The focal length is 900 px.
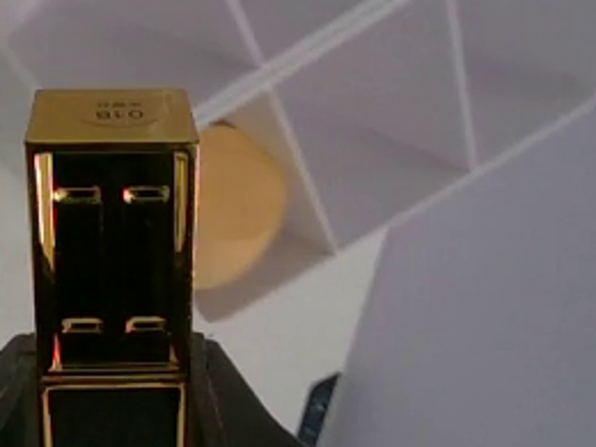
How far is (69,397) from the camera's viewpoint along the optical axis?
0.13 metres

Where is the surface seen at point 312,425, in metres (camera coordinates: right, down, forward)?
(0.009, 0.134, 0.603)

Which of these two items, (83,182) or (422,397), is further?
(422,397)

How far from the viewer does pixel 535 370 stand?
1.673 ft

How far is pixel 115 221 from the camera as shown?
0.12m

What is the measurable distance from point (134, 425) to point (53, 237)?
0.03 m

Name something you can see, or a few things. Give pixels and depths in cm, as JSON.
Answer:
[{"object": "white four-compartment box", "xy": [429, 12], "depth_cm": 25.2}, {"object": "black-and-gold lipstick tube", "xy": [113, 241], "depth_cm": 12.6}, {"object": "tan sponge", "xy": [241, 223], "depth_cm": 26.8}]

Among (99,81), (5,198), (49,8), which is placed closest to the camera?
(99,81)

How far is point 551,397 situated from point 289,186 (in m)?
0.28

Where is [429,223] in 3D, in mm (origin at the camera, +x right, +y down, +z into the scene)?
(73, 0, 533)

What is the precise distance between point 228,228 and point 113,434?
0.450ft

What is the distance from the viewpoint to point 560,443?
1.667 ft

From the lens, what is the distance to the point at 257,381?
1.727 ft

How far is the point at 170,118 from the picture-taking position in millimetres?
131

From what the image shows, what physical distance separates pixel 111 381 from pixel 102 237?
0.070 ft

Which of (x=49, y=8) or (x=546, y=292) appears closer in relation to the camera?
(x=49, y=8)

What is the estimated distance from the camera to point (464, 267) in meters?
0.52

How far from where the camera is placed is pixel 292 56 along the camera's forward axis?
224mm
